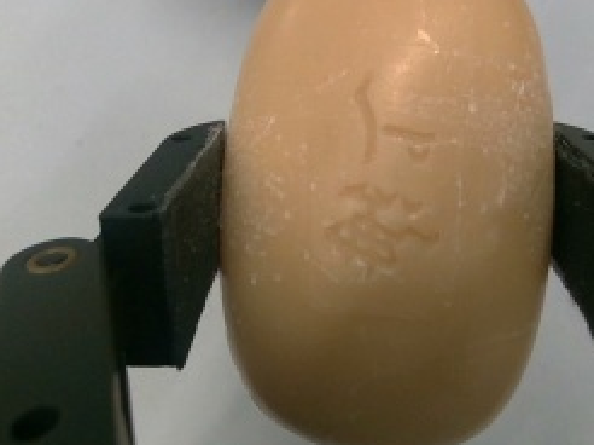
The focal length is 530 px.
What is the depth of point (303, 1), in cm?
9.2
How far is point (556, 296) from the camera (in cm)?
17.9
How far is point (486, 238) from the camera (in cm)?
8.2
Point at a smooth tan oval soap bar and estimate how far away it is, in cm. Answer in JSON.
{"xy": [387, 165], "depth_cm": 8.0}
